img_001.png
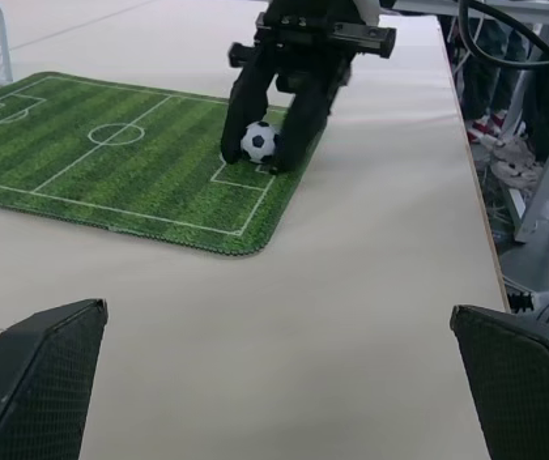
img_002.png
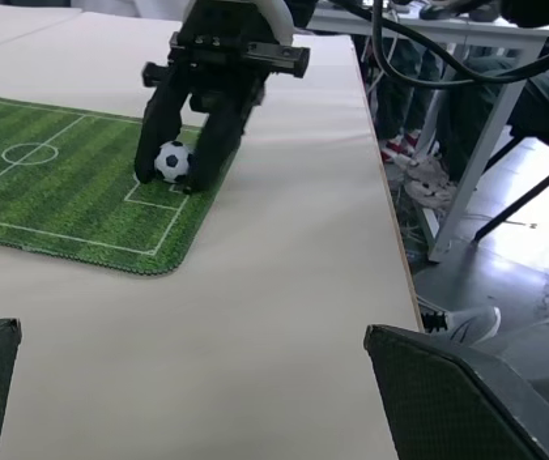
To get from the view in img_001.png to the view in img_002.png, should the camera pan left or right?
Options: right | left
right
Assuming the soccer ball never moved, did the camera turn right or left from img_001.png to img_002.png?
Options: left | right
right
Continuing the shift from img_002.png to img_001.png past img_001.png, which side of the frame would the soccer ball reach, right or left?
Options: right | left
right
